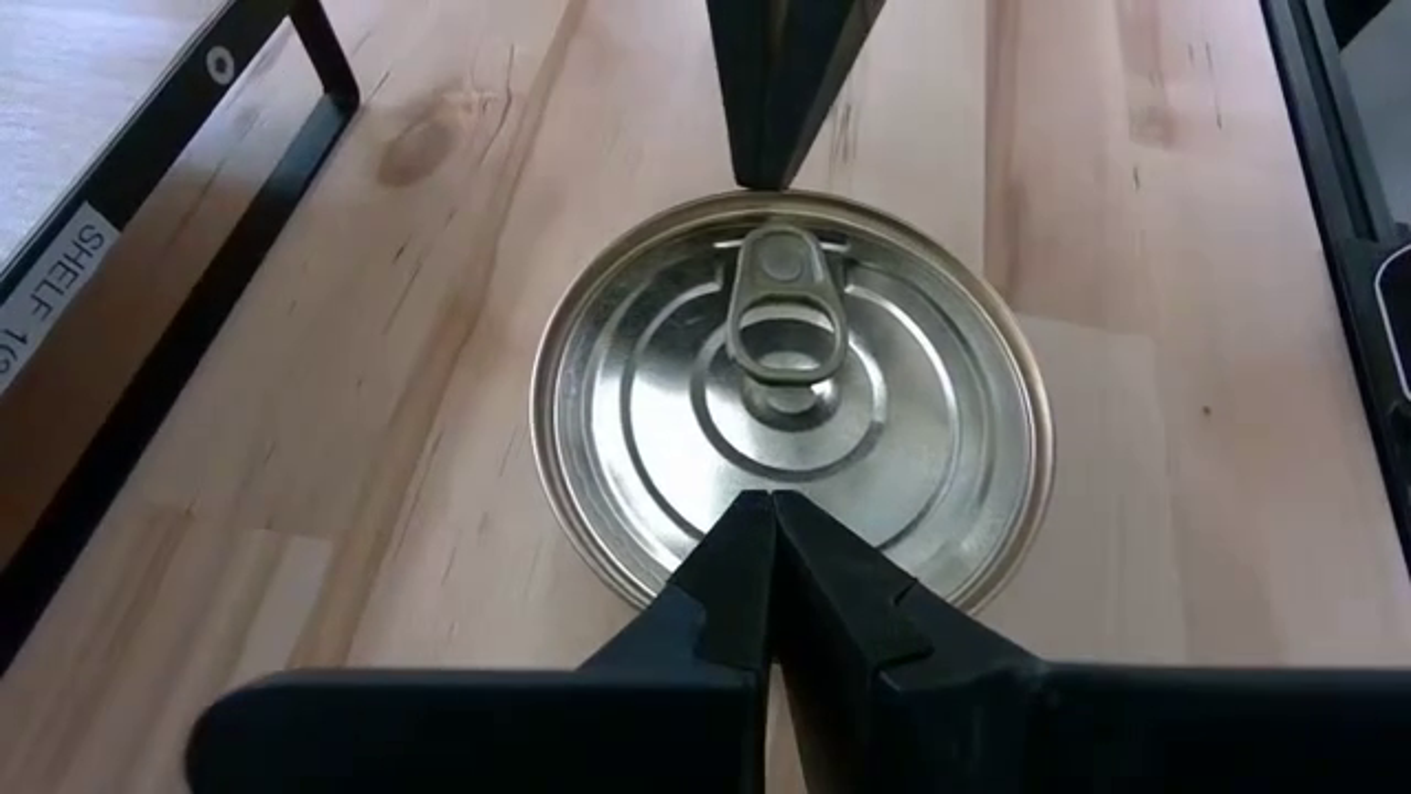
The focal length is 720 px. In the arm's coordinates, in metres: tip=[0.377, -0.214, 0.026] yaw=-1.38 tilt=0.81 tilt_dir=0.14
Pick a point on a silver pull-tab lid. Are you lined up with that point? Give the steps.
Silver pull-tab lid: pixel (783, 398)
Where the gripper would land, going straight down: (752, 579)
Gap right in the picture ≈ 0.001 m
Gap up in the picture ≈ 0.022 m
Picture right, in the arm's axes = (cos(yaw), sin(yaw)) = (cos(-1.38), sin(-1.38)) = (0.190, -0.982)
Picture up, in the arm's axes = (-sin(yaw), cos(yaw)) = (0.982, 0.190)
Move = gap right * picture right + gap up * picture up = 0.001 * (0.190, -0.982) + 0.022 * (0.982, 0.190) = (0.022, 0.003) m
Target = tip + move = (0.377, -0.214) + (0.022, 0.003) = (0.399, -0.211) m
Distance to move = sqrt(0.022^2 + 0.003^2) = 0.022 m
Lined up (within 0.02 m)? 0.022 >= 0.02, so no
